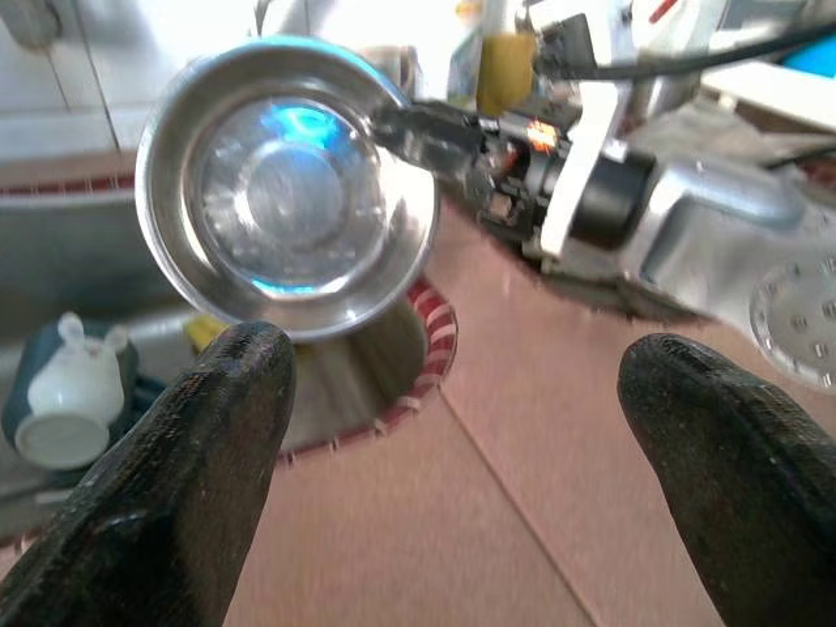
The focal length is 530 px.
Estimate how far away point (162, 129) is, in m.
0.243
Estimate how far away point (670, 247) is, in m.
0.219
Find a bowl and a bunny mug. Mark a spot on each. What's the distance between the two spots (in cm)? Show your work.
Bowl: at (282, 221), depth ≈ 28.8 cm
Bunny mug: at (68, 408), depth ≈ 36.1 cm
Difference in the image plane ≈ 20.4 cm
Depth difference = 36.1 - 28.8 = 7.3 cm
Total distance = √(difference in the image plane² + depth difference²) = √(20.4² + 7.3²) = 21.7 cm
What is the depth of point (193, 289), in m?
0.260
